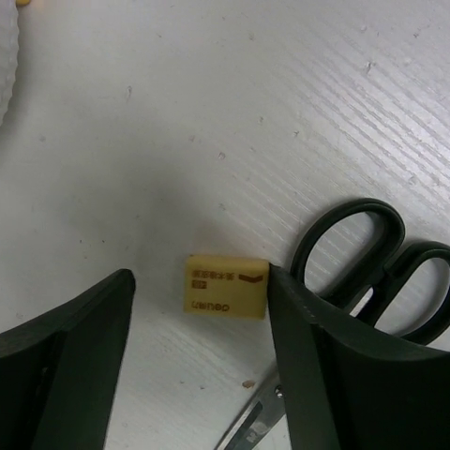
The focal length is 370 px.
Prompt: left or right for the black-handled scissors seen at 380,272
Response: right

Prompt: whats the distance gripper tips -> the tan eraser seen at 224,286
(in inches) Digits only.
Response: 0.5

